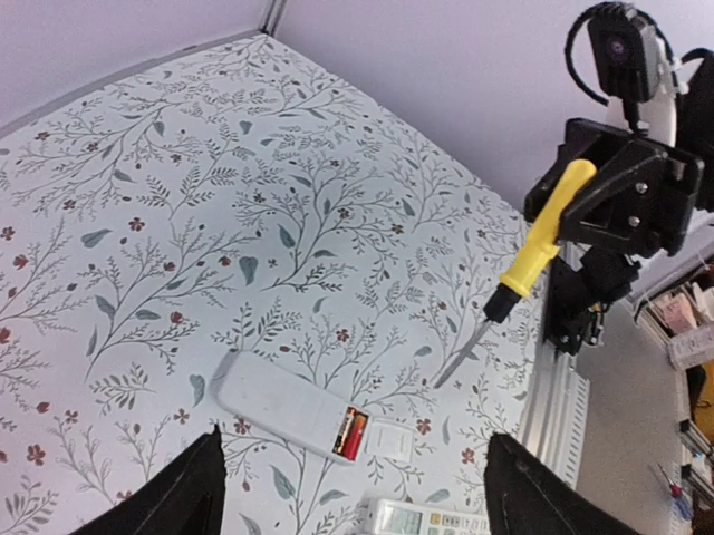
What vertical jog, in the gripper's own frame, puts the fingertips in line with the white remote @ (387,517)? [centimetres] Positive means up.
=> -22.1
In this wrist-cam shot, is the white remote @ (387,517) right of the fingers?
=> yes
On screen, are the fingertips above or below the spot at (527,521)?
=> above
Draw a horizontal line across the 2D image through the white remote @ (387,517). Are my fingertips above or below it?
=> above
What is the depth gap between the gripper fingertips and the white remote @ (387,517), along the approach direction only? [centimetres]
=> 9.0
